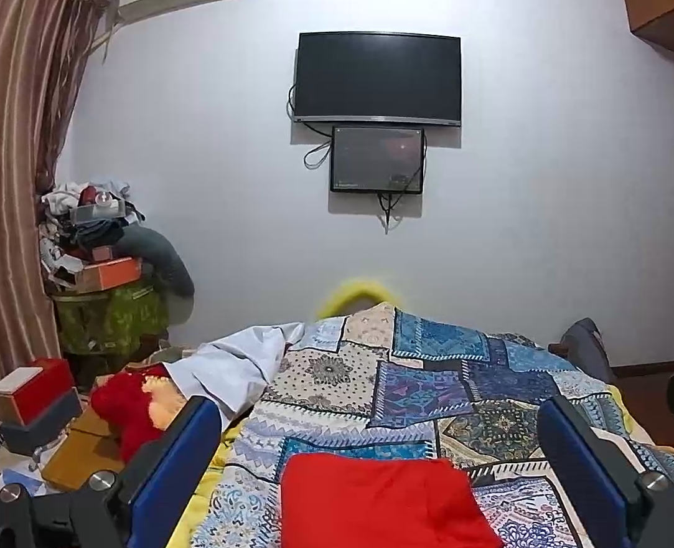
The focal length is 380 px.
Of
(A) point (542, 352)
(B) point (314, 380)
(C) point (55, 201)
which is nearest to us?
(B) point (314, 380)

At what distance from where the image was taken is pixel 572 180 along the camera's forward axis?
5.227 feet

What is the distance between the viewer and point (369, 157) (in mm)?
1611

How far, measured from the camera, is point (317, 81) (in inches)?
61.86

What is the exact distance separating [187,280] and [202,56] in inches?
45.24

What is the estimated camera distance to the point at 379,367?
895mm

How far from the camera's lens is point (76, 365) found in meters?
1.546

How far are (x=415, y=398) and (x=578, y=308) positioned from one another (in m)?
1.439

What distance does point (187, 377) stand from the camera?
0.742m

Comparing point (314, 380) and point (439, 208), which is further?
point (439, 208)

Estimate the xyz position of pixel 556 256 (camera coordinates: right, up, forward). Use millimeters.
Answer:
(1086, 96, 1674)

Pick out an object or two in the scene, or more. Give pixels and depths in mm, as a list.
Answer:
- orange box (107, 273): 1345 mm
- patchwork quilt (502, 406): 620 mm

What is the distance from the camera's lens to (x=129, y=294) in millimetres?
1514

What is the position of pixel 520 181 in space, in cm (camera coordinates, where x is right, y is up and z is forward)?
(86.1, 45.1, 162.8)

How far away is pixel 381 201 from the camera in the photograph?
67.53 inches

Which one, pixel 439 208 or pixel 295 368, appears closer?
pixel 295 368

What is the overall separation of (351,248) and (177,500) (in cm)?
169.5

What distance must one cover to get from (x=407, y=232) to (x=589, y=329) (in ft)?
3.418
